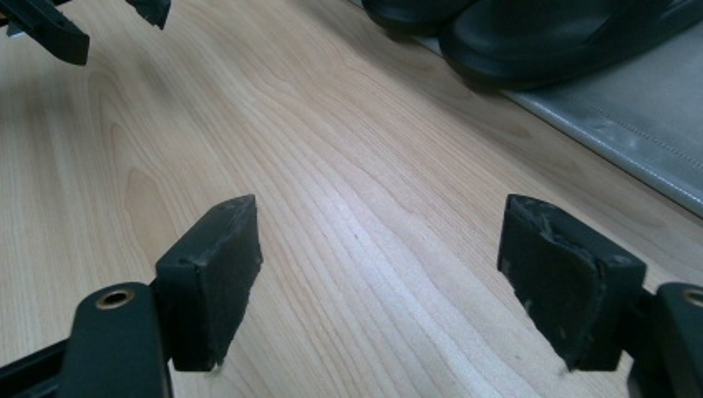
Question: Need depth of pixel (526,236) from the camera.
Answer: 3.3 inches.

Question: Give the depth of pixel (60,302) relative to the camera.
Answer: 7.8 inches.

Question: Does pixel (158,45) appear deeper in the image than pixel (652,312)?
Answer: Yes.

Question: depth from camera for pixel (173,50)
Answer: 13.1 inches.

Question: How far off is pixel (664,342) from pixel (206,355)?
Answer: 3.1 inches.

